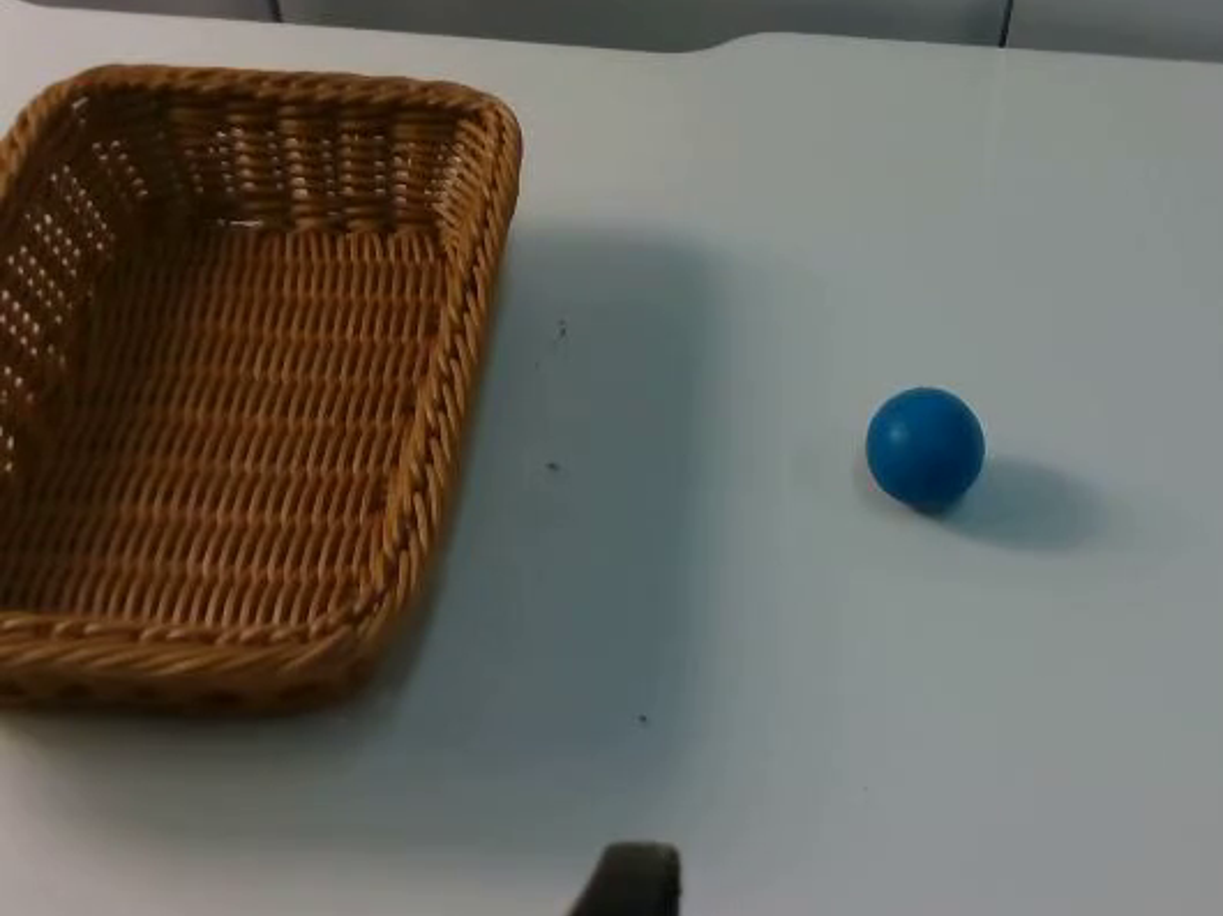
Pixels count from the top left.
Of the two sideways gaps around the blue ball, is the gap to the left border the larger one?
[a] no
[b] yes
[b]
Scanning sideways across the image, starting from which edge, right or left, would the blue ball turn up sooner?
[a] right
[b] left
[a]
